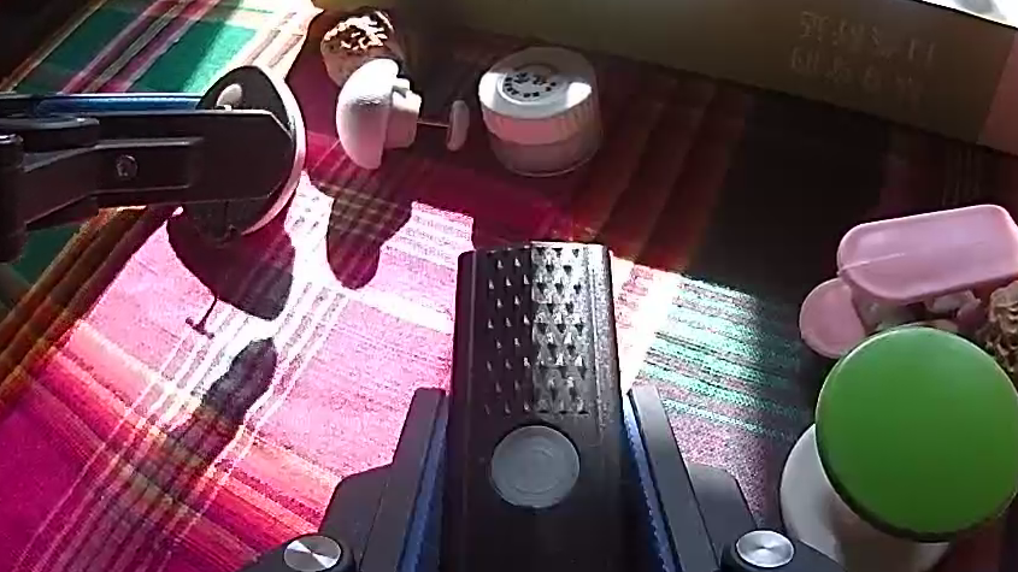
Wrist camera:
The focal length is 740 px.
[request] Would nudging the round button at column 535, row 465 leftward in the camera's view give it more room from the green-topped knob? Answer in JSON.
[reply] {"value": "yes"}
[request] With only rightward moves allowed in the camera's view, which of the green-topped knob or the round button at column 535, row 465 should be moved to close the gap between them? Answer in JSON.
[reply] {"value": "the round button"}
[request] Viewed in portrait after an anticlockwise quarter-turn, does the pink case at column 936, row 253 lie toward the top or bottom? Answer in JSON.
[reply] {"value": "top"}
